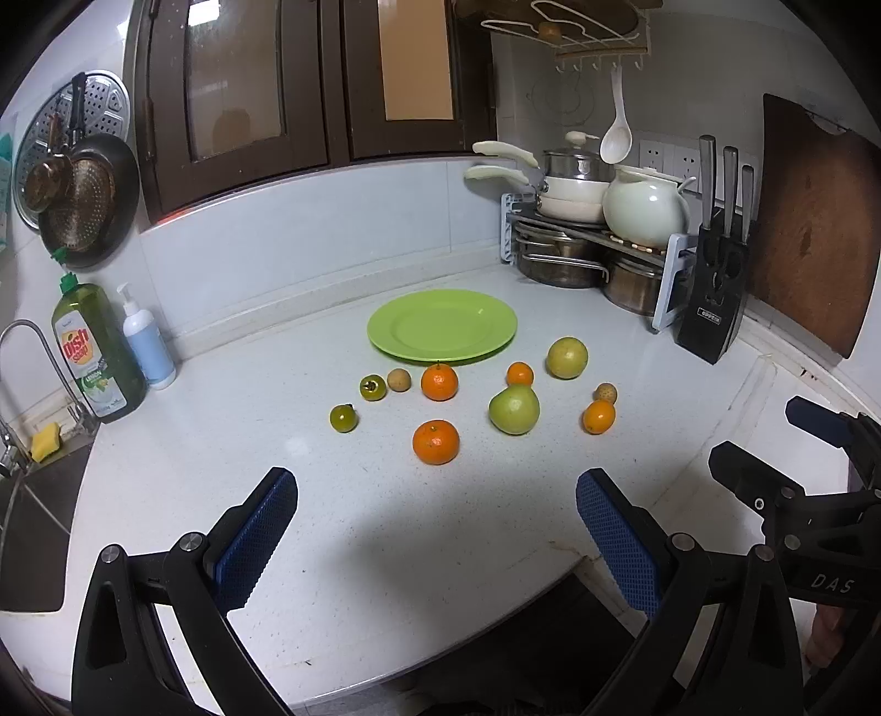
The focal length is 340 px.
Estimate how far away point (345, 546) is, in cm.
24.0
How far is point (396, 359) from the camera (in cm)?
45.3
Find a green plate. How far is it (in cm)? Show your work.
Position in the image: (442, 325)
Opposite edges: (366, 326), (517, 326)
Span in the image = 517 − 366 = 151 px
Physical span ≈ 21.9 cm
Depth = focal length × physical span / span in the image = 340 × 21.9 / 151 = 49.3 cm
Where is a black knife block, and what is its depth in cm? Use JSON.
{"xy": [712, 308], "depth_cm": 37.7}
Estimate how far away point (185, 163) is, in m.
0.388
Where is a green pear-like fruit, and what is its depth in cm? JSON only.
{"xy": [514, 409], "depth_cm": 30.7}
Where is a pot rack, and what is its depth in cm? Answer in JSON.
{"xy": [679, 266], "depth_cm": 40.9}
